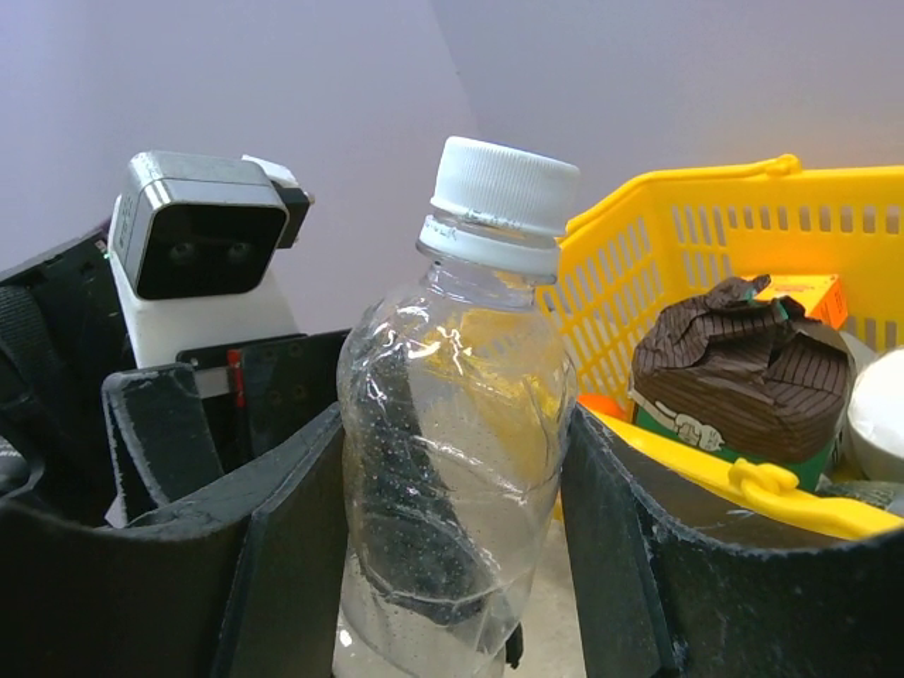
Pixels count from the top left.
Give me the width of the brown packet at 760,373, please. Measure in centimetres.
Close to 11.1cm.
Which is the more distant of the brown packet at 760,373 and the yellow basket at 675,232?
The yellow basket, by depth.
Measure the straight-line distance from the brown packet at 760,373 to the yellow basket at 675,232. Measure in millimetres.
I get 326mm.
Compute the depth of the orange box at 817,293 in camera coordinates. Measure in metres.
About 0.449m.
